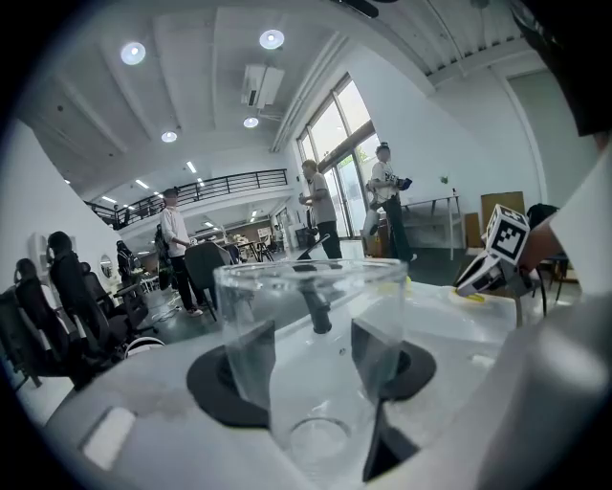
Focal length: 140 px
The range from the camera to the spot at pixel <281, 133> is 4.40 metres.
The range from the camera to the spot at pixel <247, 148> is 4.97 metres.
The range from the camera to the spot at pixel <353, 131> is 2.81 metres.
The range from the camera to the spot at pixel <334, 134> is 3.32 metres.
The range from the camera to the spot at pixel <203, 337> is 1.02 metres.
The range from the camera to the spot at pixel <369, 147> is 2.66 metres.
In this image, the depth of the spot at pixel <199, 170> is roughly 4.41 metres.
